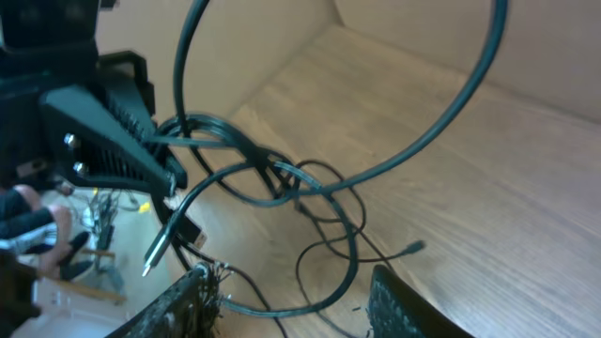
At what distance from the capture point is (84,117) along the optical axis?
159mm

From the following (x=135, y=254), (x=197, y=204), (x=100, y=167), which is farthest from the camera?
(x=135, y=254)

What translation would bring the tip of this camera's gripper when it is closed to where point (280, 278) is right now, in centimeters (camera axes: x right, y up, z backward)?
(-3.5, -18.3, -50.2)

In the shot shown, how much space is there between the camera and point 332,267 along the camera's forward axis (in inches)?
22.07

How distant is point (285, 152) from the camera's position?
2.528ft

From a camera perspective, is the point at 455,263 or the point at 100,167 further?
the point at 455,263

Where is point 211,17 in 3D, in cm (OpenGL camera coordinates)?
(-22.5, 39.1, -79.0)

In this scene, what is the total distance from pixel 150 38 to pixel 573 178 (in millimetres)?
892

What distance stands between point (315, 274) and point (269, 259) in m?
0.111

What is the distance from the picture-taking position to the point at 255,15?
84.9cm

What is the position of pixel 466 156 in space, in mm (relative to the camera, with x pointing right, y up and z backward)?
(306, 20, -551)

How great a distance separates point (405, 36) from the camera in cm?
72.3

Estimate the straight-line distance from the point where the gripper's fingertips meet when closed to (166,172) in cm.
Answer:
10.7

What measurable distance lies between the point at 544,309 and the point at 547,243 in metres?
0.091

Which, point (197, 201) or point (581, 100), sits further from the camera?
point (197, 201)

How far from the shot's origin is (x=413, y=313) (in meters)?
0.064

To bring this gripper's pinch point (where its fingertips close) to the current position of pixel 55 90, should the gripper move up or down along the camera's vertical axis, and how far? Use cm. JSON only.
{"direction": "up", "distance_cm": 7.6}

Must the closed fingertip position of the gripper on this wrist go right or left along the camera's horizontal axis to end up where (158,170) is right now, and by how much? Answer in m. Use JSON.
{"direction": "left", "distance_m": 0.076}

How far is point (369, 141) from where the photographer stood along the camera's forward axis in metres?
0.667

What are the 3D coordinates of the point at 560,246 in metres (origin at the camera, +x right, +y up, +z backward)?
(0.368, -0.111, -0.424)

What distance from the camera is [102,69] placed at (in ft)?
0.615

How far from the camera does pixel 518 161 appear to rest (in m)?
0.505

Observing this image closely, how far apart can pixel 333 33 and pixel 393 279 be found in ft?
3.192

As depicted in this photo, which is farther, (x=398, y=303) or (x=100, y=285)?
(x=100, y=285)

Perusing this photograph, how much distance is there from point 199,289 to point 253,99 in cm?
92.2

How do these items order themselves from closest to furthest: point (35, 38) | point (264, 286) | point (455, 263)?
1. point (35, 38)
2. point (455, 263)
3. point (264, 286)

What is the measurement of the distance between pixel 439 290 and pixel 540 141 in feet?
0.997
